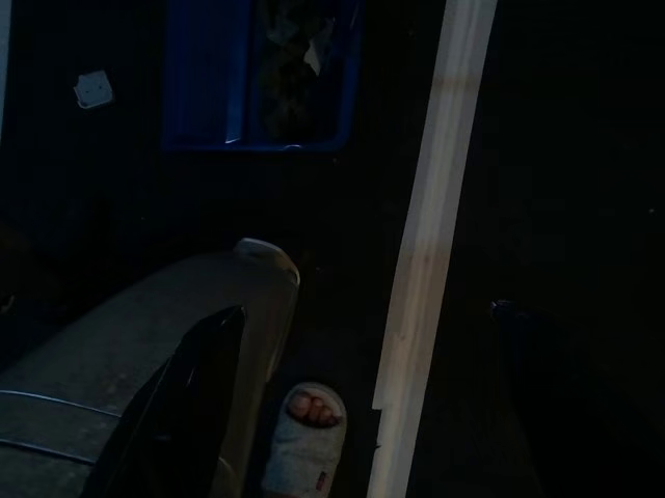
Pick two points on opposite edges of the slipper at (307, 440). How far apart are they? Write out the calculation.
True size ≈ 9.8 cm
Edges: (274, 432), (341, 448)
Size in pixels = √((341 − 274)² + (448 − 432)²) = 69 px
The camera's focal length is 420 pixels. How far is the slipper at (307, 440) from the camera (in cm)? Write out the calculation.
Depth = focal length × true size ÷ size in pixels = 420 × 9.8 ÷ 69 = 59.7 cm
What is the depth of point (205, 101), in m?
0.543
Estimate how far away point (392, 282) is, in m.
0.584
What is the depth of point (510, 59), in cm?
57.6
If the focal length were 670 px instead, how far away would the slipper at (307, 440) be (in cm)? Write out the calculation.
Depth = focal length × true size ÷ size in pixels = 670 × 9.8 ÷ 69 = 95.2 cm
